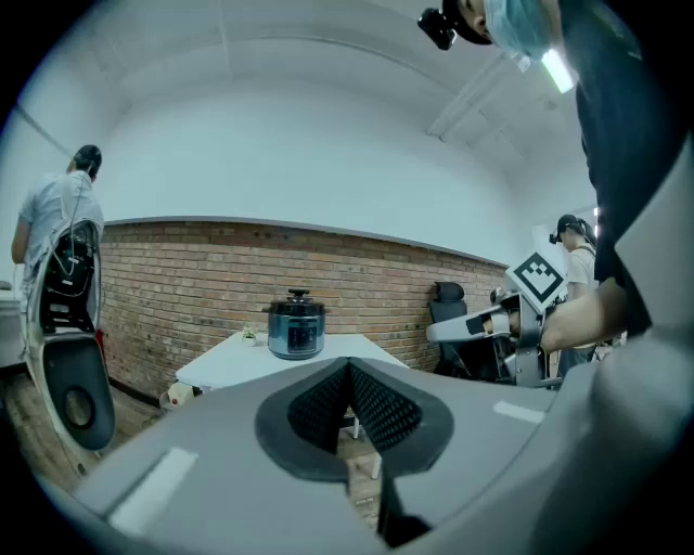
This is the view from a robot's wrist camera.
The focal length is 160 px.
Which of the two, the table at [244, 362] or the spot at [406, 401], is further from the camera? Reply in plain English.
Comparing how far the table at [244, 362] and the spot at [406, 401] are from the camera, the farther is the table at [244, 362].
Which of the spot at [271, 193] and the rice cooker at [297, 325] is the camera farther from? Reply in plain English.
Depth comparison of the spot at [271, 193] and the rice cooker at [297, 325]: the farther is the spot at [271, 193].
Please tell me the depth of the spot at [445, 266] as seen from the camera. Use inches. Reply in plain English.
The distance from the camera to the spot at [445, 266] comes out to 54.1 in.
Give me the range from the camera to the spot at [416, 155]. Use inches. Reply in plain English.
The spot at [416, 155] is at a depth of 49.5 in.
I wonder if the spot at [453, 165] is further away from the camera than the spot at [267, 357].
Yes
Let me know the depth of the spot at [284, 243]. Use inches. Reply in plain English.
The depth at the spot at [284, 243] is 40.0 in.
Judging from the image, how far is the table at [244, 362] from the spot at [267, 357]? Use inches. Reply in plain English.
Between the table at [244, 362] and the spot at [267, 357], the distance is 3.9 in.
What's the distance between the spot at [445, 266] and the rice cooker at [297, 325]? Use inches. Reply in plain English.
Straight-line distance, the spot at [445, 266] to the rice cooker at [297, 325]: 54.1 in.
